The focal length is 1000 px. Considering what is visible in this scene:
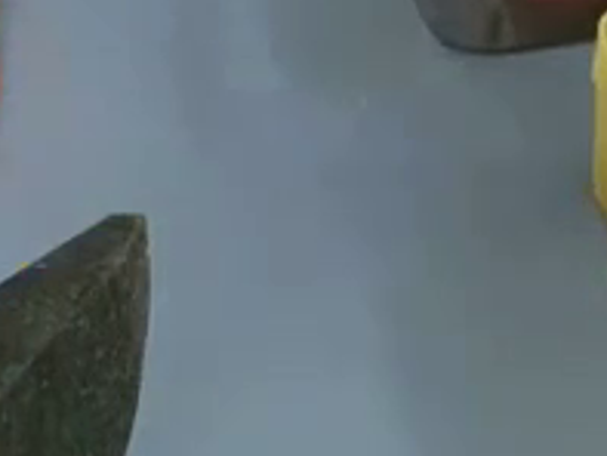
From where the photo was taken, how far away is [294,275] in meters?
0.336

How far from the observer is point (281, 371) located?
0.311 metres

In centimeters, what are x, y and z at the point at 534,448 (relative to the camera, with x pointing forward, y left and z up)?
(29.2, -6.5, -6.1)

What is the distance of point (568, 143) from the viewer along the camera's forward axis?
1.244 ft

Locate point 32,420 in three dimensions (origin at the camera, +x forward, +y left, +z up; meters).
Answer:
(0.074, 0.019, -0.013)

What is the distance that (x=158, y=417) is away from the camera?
0.299 metres

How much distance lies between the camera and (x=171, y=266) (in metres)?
0.340

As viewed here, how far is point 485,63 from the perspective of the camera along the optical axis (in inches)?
16.37

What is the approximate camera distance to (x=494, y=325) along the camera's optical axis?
1.053 ft

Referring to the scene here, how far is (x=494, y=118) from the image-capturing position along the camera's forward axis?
0.390m

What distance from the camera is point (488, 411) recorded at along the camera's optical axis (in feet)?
0.985
